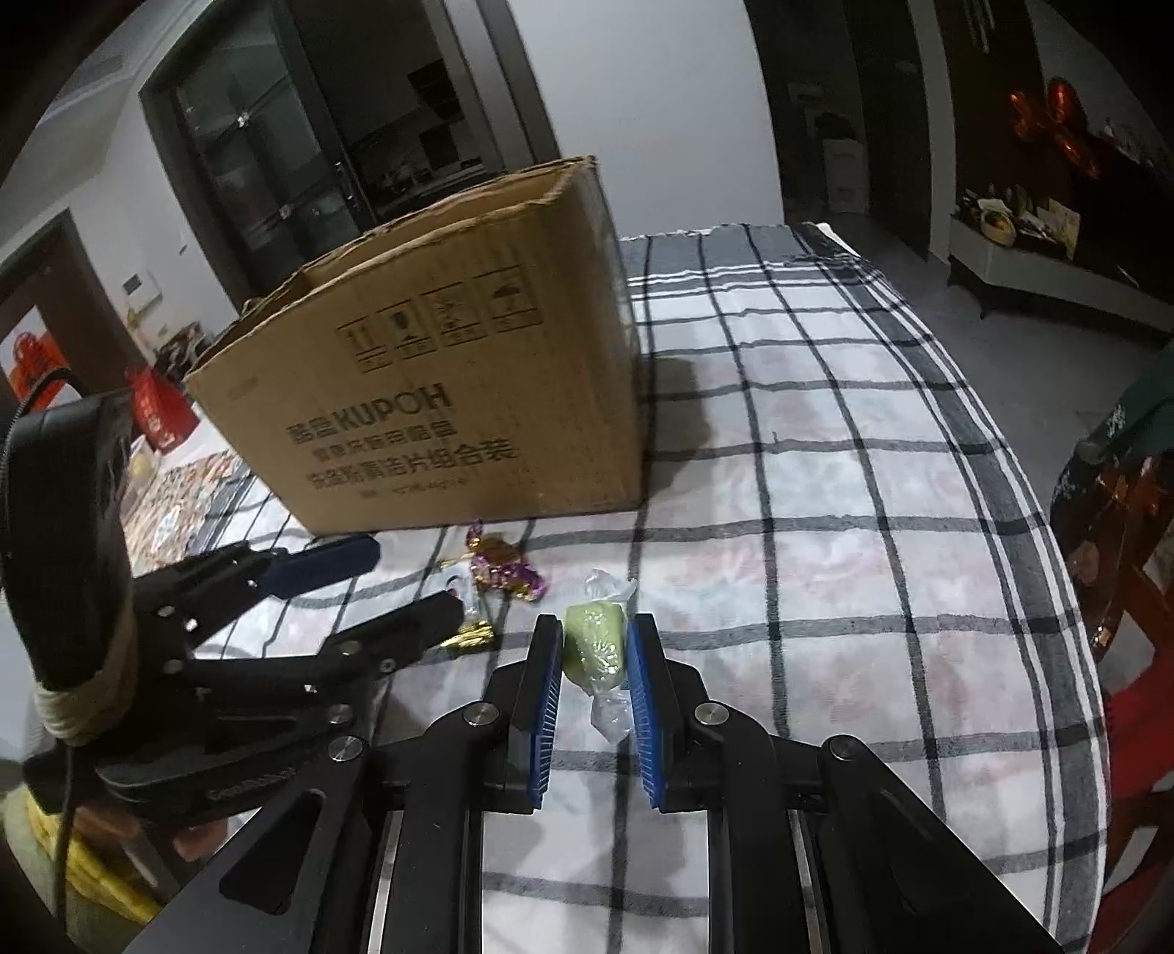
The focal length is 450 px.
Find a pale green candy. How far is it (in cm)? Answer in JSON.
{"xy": [593, 627], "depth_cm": 12.7}
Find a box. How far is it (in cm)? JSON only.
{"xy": [442, 369], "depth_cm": 16.4}
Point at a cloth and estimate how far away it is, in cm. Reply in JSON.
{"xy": [841, 544], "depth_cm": 18.3}
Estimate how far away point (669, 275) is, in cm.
40.8
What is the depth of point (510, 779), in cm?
6.8
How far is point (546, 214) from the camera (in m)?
0.12
